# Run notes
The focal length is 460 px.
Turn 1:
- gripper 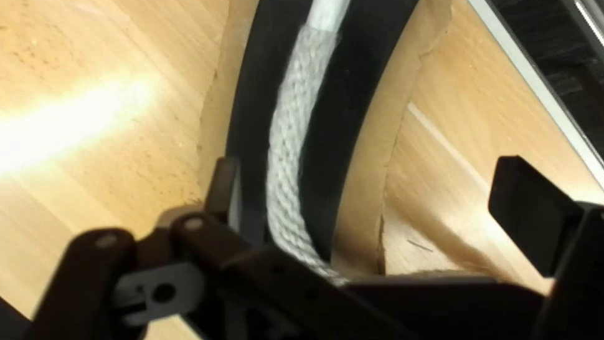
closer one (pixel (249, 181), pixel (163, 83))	pixel (249, 181)
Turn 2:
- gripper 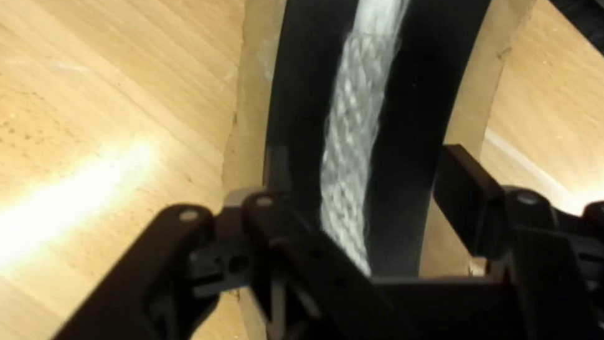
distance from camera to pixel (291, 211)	117 mm
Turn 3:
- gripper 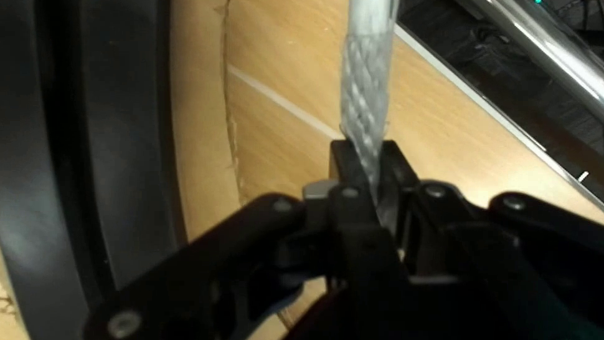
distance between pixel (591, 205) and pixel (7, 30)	272 mm
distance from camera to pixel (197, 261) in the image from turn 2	109 mm
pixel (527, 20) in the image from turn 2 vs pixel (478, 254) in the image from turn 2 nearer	pixel (478, 254) in the image from turn 2
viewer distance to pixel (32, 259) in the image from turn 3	141 mm
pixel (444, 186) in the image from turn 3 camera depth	132 mm
